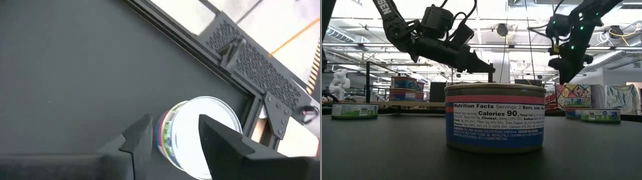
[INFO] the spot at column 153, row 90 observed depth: 238 mm.
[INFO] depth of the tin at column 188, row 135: 163 mm.
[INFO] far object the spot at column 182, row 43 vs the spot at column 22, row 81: The spot at column 182, row 43.
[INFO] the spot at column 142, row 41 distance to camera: 249 mm.
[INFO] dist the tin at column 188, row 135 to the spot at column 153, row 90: 95 mm.
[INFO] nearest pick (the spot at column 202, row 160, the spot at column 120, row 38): The spot at column 202, row 160.
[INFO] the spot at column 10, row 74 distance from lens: 190 mm.
